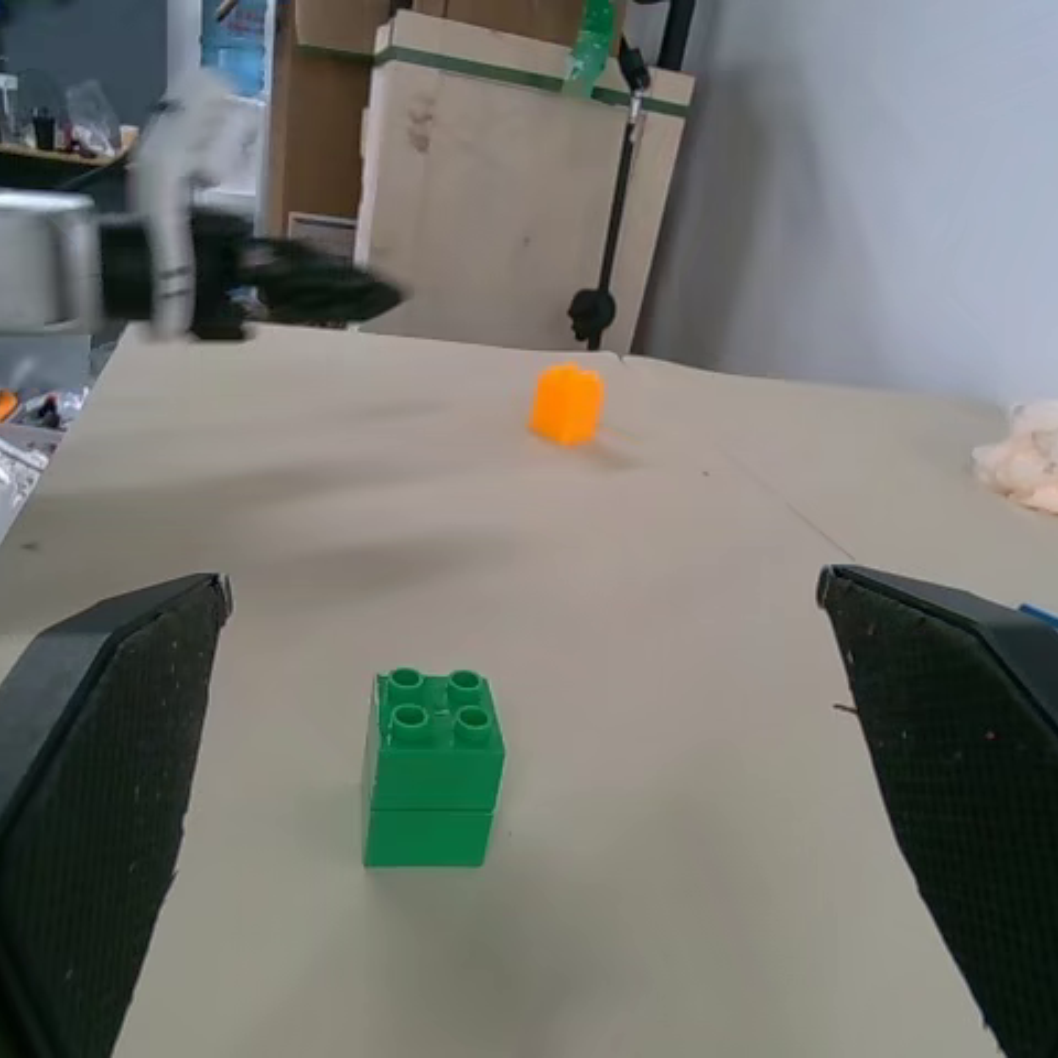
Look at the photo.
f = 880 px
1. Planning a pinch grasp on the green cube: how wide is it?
The real-world width of the green cube is close to 1.4 in.
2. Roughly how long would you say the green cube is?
Lengthwise, the green cube comes in at around 1.9 in.
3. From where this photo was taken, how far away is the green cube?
The camera's distance to the green cube comes out to 8.4 in.
